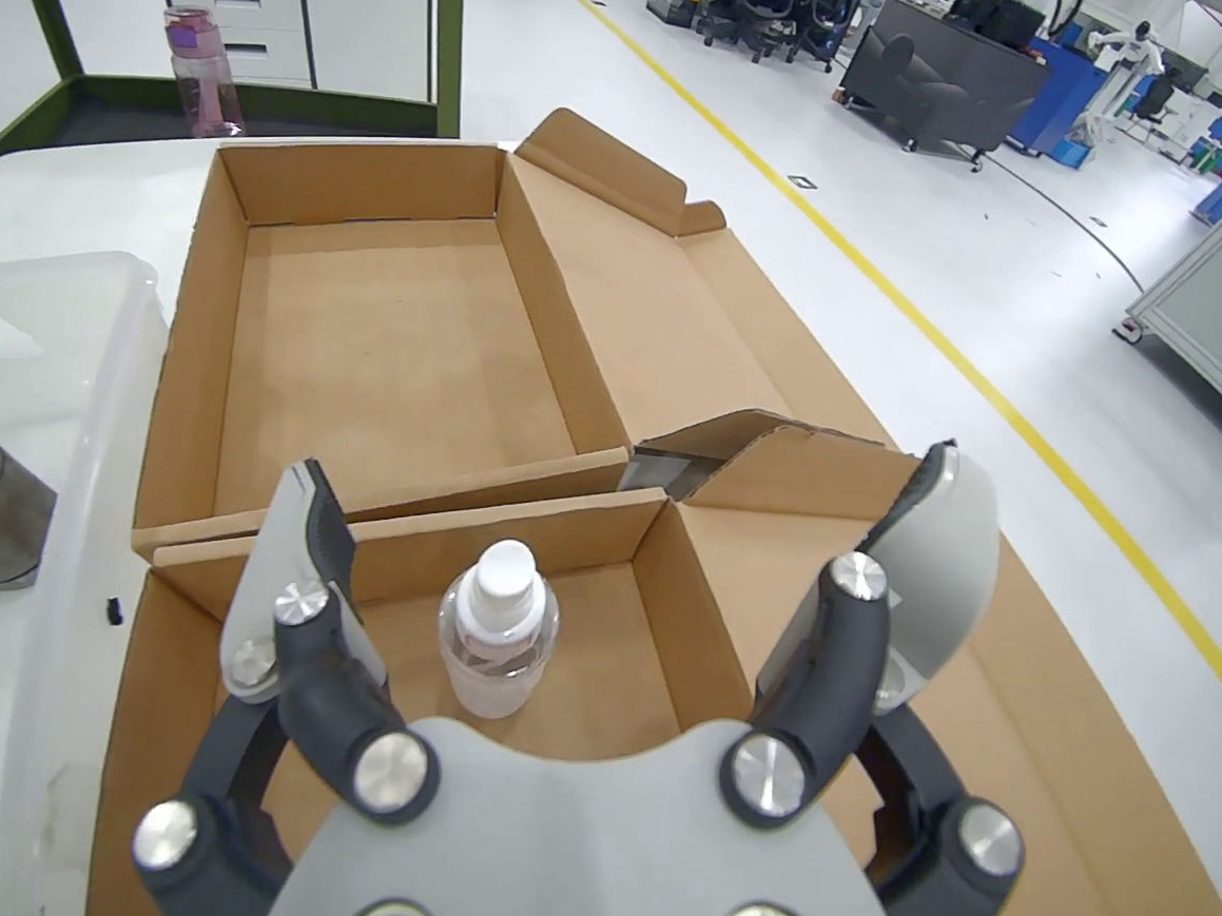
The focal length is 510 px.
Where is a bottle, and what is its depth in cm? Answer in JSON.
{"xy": [200, 63], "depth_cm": 66.2}
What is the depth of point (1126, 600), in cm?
116.7
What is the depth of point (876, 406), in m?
1.400
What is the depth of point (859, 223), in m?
2.169
